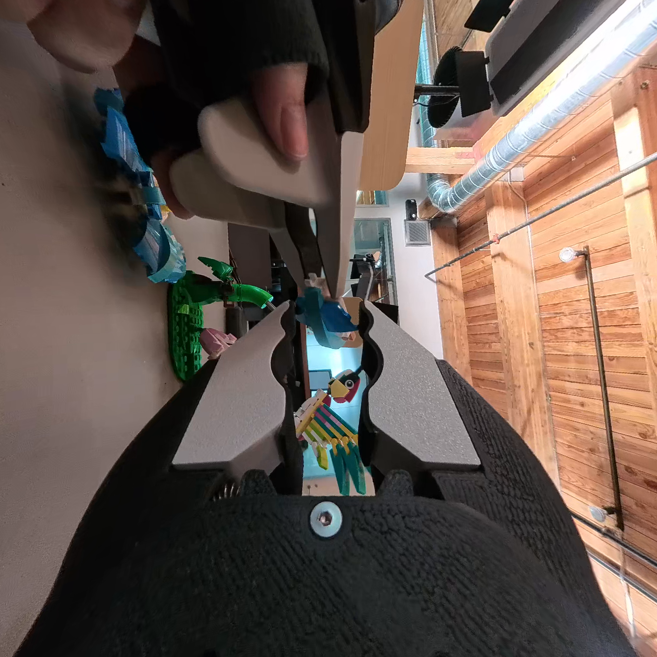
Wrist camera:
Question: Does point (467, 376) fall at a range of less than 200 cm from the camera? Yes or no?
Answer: no

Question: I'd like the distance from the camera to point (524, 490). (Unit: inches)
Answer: approx. 2.3 in

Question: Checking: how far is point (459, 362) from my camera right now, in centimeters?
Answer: approx. 414.1 cm

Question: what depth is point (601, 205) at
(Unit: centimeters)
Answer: approx. 232.8 cm

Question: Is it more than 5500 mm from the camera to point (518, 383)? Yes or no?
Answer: no

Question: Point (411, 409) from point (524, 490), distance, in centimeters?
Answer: approx. 2.8 cm

